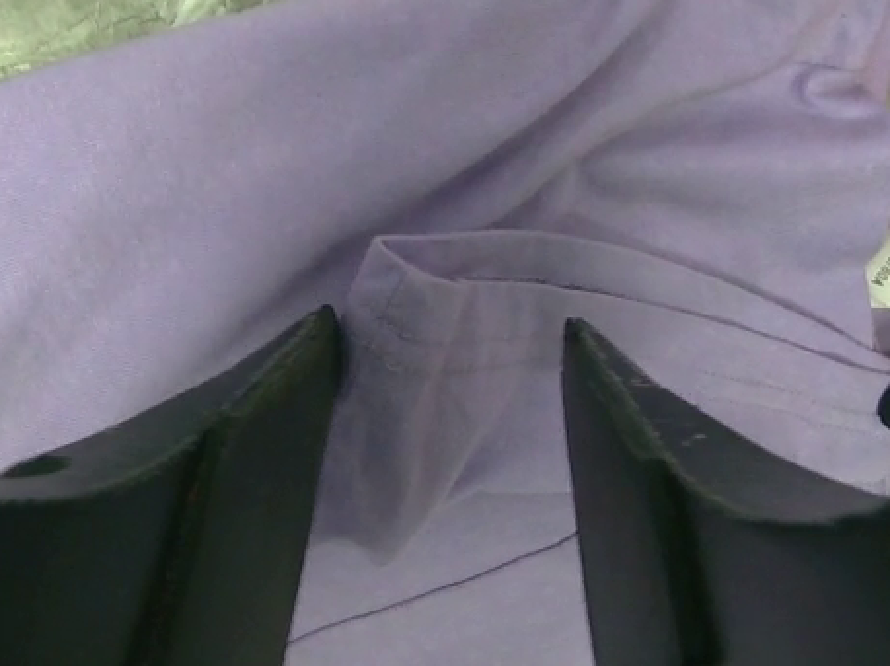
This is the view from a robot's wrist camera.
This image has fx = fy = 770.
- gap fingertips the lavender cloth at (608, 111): 66 millimetres
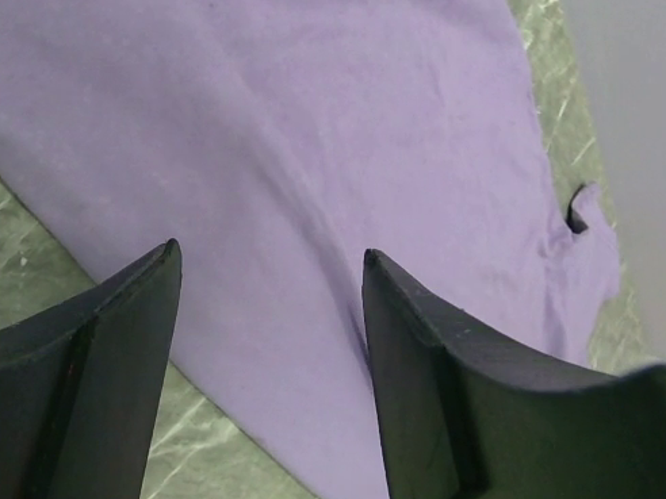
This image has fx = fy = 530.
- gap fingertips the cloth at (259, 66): 136 millimetres
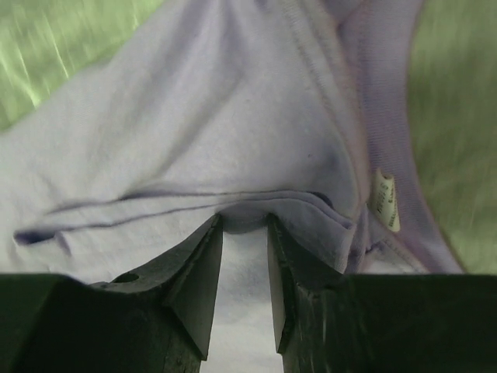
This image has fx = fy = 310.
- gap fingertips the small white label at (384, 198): 65 millimetres
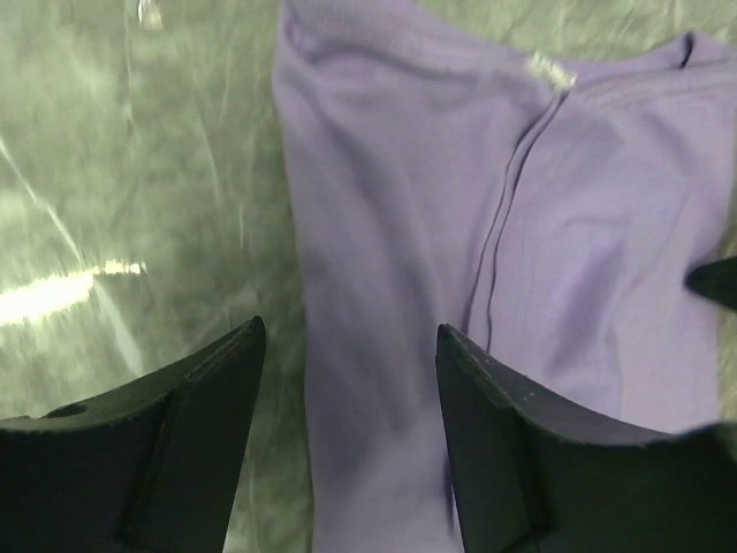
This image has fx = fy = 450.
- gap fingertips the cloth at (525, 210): 98 millimetres
